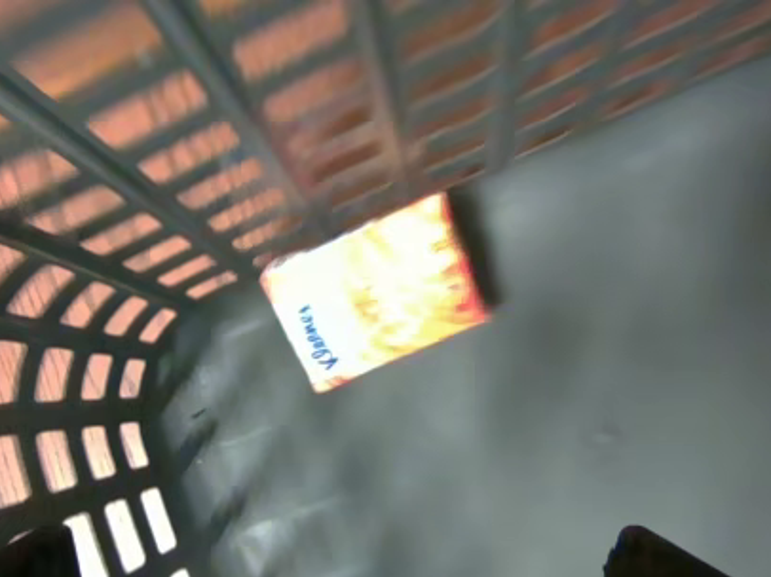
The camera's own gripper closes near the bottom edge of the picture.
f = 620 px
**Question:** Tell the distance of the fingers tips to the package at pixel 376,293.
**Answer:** My estimate: 0.143m.

